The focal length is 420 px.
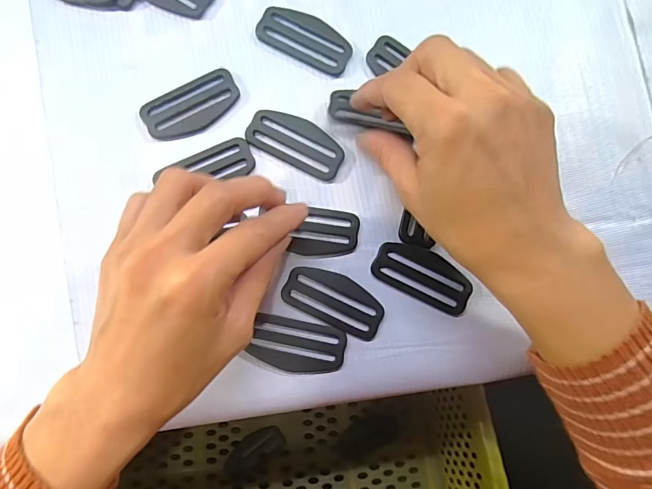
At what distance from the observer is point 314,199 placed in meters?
0.255

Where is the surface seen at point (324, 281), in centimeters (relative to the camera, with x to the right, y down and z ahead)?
(-0.1, 2.2, 24.7)

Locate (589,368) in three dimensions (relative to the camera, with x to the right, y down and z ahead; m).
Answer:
(0.115, 0.055, 0.192)

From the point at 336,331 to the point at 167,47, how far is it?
0.200 m

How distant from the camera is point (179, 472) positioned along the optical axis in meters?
0.372

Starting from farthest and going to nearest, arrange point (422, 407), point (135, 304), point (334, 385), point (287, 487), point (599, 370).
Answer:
point (422, 407), point (287, 487), point (334, 385), point (599, 370), point (135, 304)

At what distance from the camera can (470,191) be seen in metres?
0.186

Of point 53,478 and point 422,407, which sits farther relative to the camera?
point 422,407

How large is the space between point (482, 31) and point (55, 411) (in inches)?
12.58

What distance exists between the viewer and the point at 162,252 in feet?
0.543

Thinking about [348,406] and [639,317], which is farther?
[348,406]

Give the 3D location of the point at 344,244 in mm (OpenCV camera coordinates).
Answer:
(10, 1, 251)

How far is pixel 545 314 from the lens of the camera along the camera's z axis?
196 millimetres

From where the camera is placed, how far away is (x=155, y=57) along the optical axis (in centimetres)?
25.7

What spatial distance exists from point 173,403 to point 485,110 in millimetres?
181

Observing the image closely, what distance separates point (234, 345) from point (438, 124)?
0.430 ft

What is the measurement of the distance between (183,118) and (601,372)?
25.2cm

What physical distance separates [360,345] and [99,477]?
0.476 feet

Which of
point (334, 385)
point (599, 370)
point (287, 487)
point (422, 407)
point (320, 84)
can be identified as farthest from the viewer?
point (422, 407)

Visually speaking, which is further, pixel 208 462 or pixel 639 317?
pixel 208 462

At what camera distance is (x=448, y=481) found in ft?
1.234

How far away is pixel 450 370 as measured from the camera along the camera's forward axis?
0.811ft

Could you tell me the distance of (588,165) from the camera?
10.89 inches
